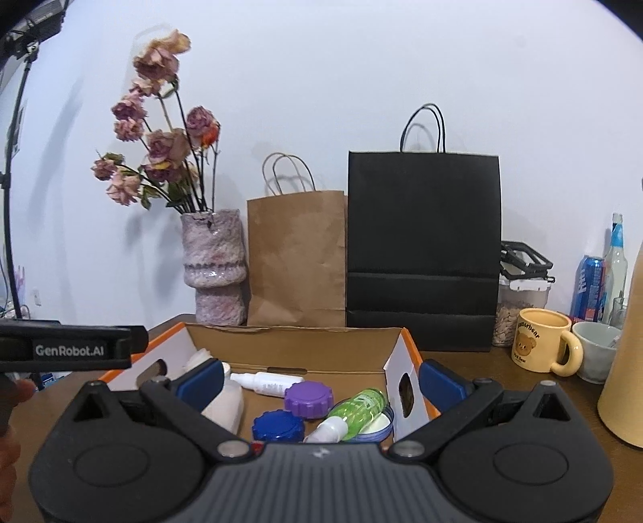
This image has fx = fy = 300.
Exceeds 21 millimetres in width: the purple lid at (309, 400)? yes
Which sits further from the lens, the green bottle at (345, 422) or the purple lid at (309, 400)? purple lid
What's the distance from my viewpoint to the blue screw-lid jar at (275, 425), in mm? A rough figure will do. 277
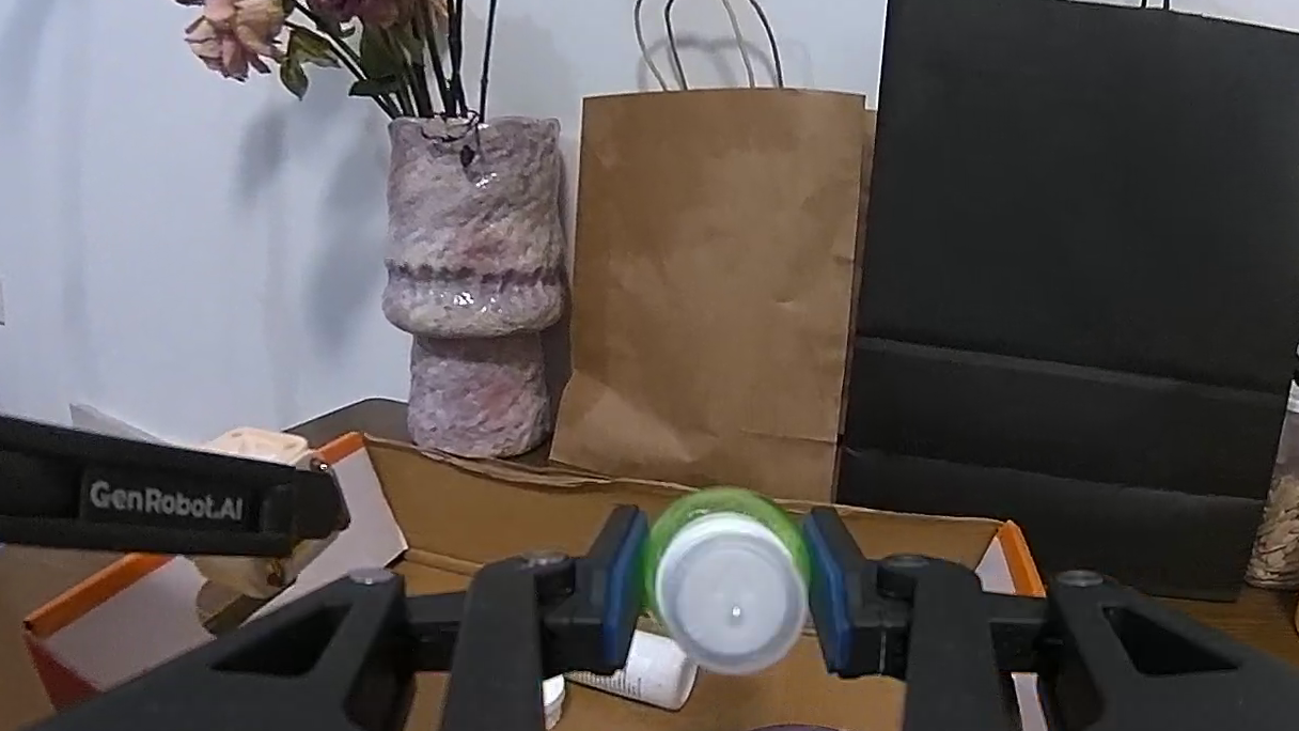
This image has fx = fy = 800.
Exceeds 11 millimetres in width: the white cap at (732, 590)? yes
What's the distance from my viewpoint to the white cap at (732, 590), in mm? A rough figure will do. 128
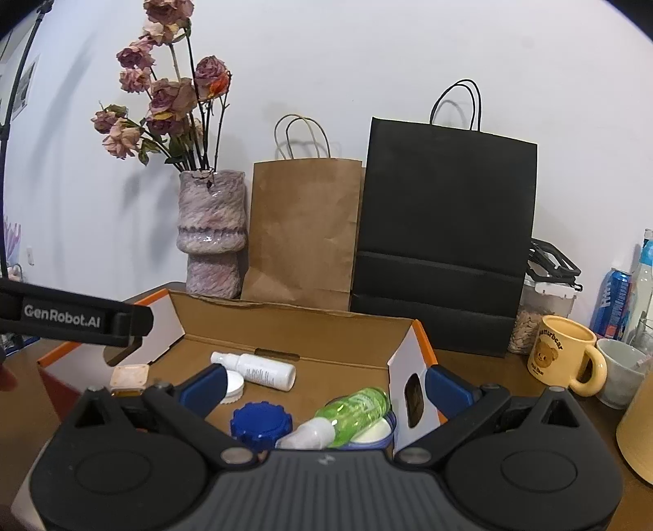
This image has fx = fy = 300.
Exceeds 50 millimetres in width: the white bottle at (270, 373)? no
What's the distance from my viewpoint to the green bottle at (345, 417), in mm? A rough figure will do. 212
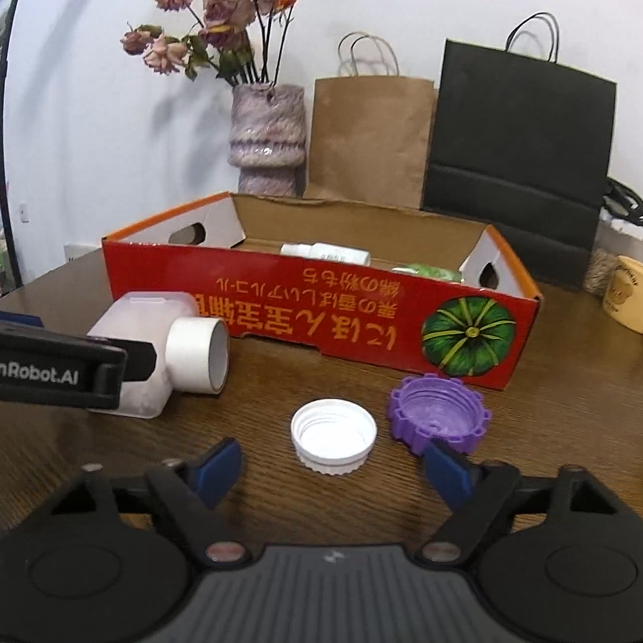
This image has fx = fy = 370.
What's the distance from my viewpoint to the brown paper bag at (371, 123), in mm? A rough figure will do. 491
